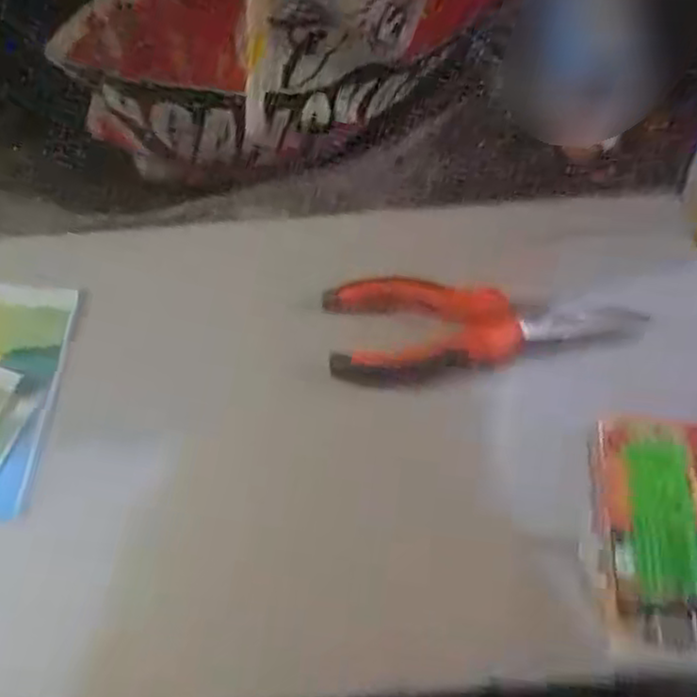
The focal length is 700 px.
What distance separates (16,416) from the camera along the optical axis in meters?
0.335

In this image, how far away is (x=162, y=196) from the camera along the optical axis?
1.427ft

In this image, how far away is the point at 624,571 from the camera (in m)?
0.282

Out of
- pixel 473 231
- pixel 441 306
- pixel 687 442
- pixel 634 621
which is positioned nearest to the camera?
pixel 634 621

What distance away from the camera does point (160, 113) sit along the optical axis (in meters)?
0.338

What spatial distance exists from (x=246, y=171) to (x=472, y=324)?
0.166 metres

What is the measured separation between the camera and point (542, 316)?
13.45 inches

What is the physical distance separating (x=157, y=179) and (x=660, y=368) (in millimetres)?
307

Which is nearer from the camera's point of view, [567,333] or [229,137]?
[567,333]

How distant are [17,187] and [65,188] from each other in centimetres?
2.7

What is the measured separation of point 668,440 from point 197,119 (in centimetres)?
26.5

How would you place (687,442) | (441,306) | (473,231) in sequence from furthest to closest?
1. (473,231)
2. (441,306)
3. (687,442)

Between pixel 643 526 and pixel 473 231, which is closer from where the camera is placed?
pixel 643 526

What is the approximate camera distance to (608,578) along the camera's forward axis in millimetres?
282

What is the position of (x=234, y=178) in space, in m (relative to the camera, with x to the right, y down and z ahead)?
(-0.068, -0.102, 0.418)

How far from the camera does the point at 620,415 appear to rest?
321mm

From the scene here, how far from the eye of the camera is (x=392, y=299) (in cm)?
35.3

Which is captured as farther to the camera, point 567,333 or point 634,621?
point 567,333

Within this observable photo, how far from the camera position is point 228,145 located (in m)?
0.373

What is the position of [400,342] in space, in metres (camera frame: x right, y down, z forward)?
(0.026, -0.003, 0.346)

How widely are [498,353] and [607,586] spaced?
0.361 ft

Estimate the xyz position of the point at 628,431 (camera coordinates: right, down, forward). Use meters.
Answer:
(0.126, 0.038, 0.315)
